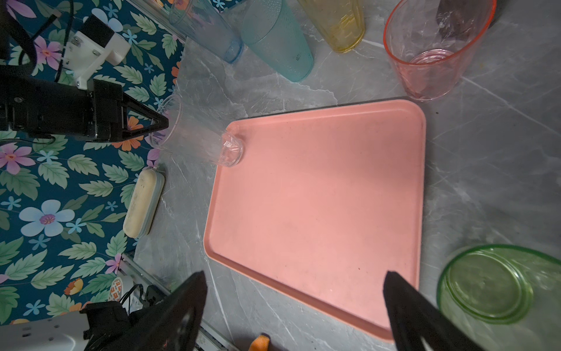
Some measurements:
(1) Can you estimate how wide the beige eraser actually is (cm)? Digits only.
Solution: 7.2
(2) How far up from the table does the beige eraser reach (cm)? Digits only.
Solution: 5.0
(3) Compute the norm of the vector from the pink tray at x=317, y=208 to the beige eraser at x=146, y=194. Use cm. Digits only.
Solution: 49.3
